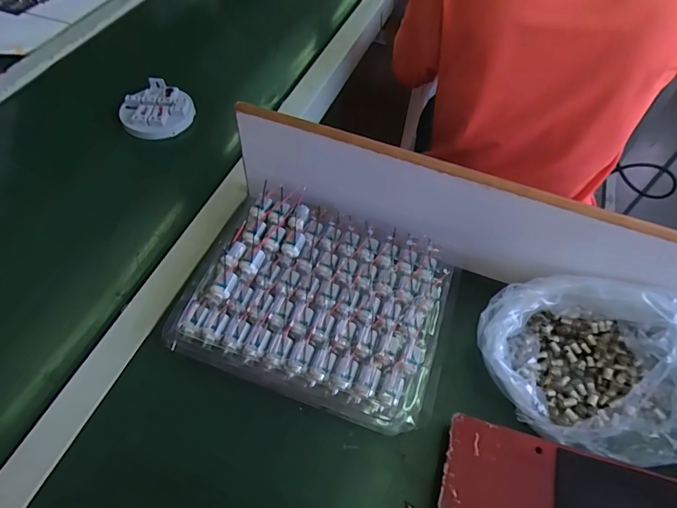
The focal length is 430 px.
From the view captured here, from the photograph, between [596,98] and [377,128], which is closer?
[596,98]

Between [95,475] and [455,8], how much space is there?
2.161 ft

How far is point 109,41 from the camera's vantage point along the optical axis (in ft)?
2.719

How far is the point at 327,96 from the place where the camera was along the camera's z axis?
72.9cm

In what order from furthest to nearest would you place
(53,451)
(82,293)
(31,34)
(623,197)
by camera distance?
1. (623,197)
2. (31,34)
3. (82,293)
4. (53,451)

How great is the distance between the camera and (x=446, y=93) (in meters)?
0.666

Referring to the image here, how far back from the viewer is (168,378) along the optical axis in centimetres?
43.9

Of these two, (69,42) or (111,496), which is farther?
(69,42)

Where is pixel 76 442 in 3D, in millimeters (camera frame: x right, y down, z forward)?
(-236, 170, 386)

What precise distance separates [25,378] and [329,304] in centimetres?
47.3

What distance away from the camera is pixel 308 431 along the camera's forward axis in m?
0.514

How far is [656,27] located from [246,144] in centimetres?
48.6

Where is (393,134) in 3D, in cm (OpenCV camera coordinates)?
(19.3, -41.6, 149.3)

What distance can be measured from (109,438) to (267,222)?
0.259 meters

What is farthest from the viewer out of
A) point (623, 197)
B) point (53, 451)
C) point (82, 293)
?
point (623, 197)

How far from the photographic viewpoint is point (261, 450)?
485 millimetres

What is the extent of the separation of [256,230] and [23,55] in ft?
1.996

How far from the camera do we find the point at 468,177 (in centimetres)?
40.7

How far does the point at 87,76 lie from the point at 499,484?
921mm

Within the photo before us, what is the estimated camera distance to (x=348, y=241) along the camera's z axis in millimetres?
479

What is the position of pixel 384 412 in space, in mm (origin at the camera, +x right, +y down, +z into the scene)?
(42, 144, 389)

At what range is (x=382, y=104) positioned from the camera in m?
1.431
